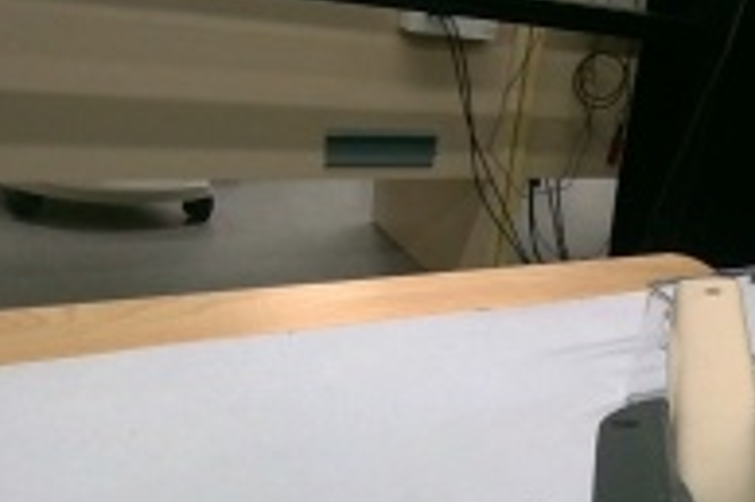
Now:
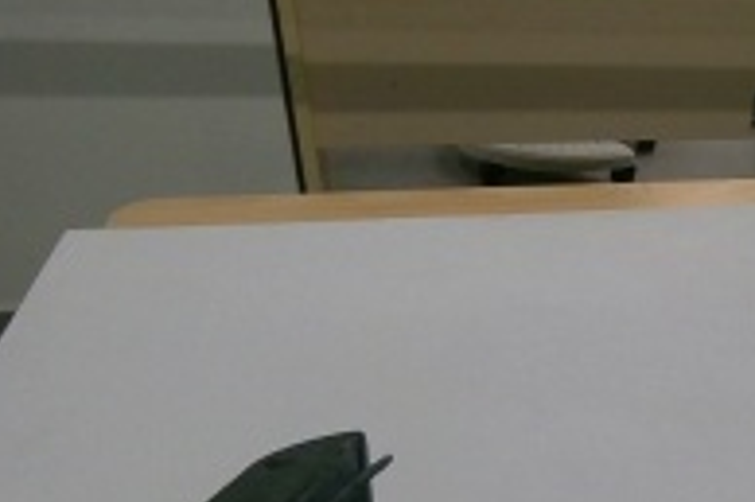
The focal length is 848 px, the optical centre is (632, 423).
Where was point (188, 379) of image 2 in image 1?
out of view
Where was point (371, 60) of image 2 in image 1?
out of view
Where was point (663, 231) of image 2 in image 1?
[49, 392]
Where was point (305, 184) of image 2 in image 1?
out of view
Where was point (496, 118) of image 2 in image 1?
out of view
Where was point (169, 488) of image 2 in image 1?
out of view
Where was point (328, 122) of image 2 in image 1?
out of view
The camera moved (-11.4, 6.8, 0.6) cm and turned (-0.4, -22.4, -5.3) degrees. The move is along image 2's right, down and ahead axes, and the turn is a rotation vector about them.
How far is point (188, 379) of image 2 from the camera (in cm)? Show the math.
Match in image 1: out of view, so can't triangulate
Depth ~ 30.7 cm
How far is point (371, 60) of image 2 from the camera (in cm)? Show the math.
Match in image 1: out of view, so can't triangulate
Depth ~ 133.7 cm
